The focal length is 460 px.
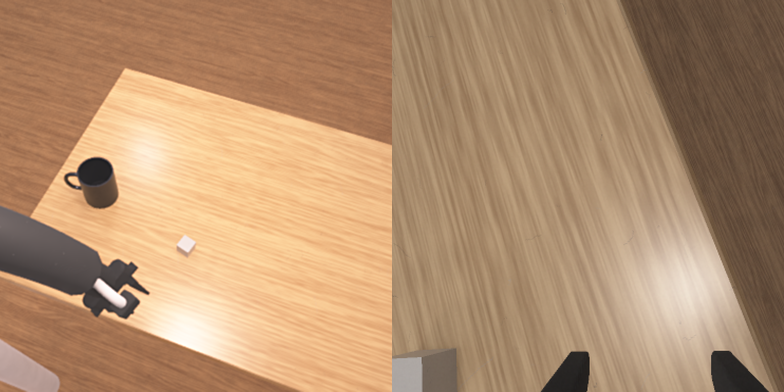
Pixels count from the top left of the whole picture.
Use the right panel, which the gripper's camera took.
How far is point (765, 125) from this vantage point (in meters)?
1.15

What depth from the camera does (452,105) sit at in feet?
1.07

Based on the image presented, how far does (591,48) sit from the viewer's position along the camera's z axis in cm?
29.2

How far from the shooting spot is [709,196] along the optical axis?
3.881 ft

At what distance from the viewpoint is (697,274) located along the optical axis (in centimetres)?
24.7

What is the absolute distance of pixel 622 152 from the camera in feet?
0.90

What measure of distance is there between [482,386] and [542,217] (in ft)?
0.35

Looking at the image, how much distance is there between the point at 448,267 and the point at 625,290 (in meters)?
0.12

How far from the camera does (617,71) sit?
28.3 centimetres

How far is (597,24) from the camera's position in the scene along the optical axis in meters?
0.29

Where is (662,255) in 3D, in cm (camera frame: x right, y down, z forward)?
(4.2, 3.3, 25.6)

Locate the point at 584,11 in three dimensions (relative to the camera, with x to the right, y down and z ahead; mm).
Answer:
(-2, -119, 298)
